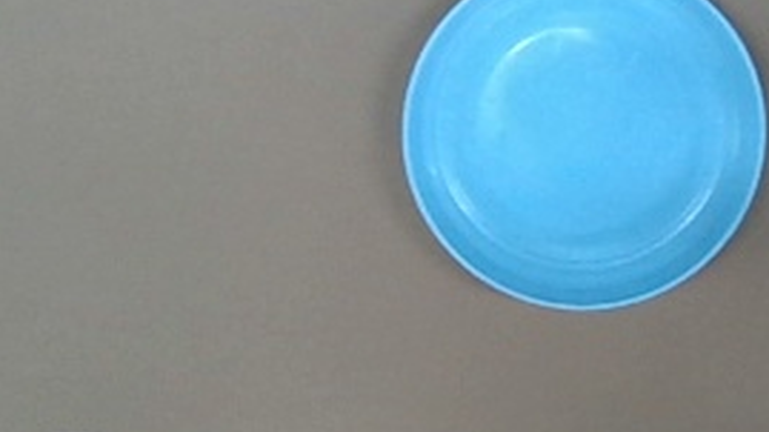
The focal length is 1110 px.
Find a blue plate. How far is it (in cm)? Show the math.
Pixel: (587, 133)
Edge pixels: (401, 133), (767, 133)
Size in pixels = 767 - 401 = 366 px
True size ≈ 20.1 cm
Distance = focal length × true size / size in pixels = 1110 × 20.1 / 366 = 61.0 cm
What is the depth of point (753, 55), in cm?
63.0
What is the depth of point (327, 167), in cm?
64.2
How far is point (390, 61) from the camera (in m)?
0.633
